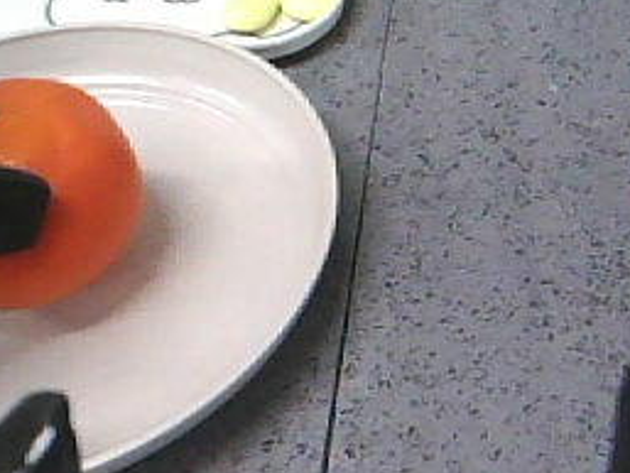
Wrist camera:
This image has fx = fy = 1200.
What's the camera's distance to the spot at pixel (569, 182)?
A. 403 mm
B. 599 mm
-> A. 403 mm
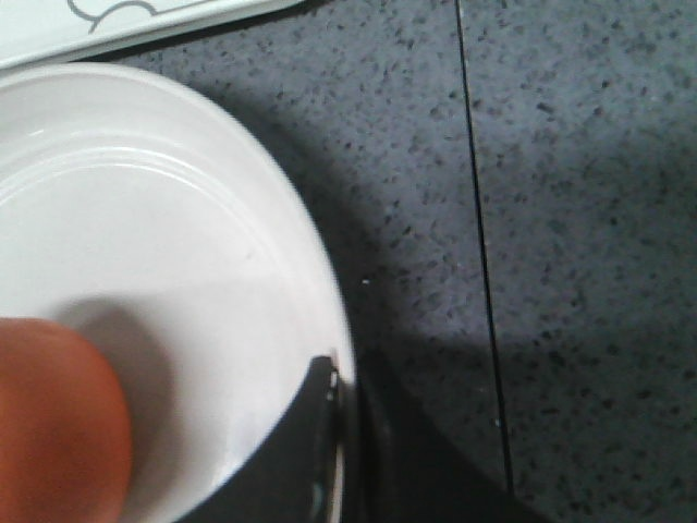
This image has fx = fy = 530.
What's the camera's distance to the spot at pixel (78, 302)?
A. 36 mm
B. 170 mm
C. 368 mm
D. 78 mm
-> B. 170 mm
